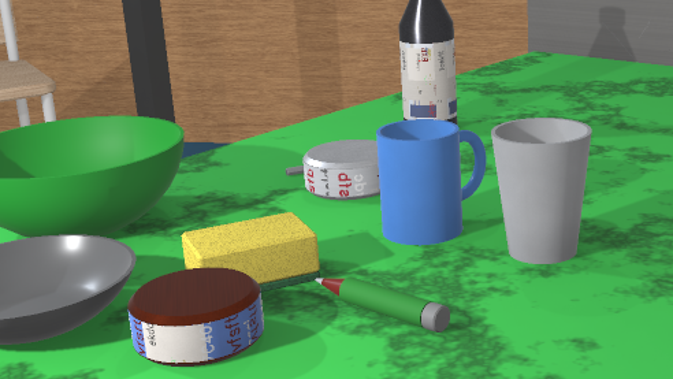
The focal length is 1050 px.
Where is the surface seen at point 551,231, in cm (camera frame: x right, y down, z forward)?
(15.9, 3.1, 76.2)

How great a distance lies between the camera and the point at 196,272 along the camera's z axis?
0.718 m

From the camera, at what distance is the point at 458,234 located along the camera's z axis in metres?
0.843

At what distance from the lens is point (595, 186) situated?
0.931m

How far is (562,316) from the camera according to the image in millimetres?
687

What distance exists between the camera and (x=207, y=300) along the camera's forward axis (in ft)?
2.208

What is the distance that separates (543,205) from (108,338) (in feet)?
1.040

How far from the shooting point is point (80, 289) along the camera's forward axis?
0.781 m

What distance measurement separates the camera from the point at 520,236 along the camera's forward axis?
0.772 metres

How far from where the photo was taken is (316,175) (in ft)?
3.112

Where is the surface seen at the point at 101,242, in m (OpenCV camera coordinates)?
(-0.173, 0.040, 0.792)

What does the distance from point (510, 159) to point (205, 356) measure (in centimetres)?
25.8

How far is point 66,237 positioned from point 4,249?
44 mm

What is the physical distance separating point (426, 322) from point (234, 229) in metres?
0.184
